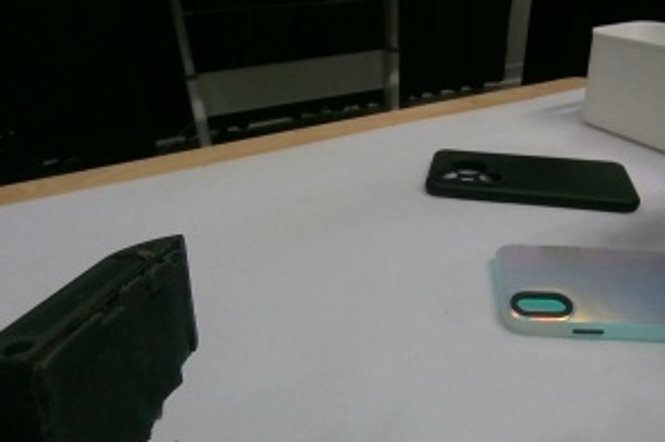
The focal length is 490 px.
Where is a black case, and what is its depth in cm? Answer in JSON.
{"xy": [551, 181], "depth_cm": 39.4}
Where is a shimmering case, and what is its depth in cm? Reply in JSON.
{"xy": [578, 292], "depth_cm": 28.5}
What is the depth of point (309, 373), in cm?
24.0
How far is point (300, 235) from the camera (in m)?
0.345
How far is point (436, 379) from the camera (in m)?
0.236
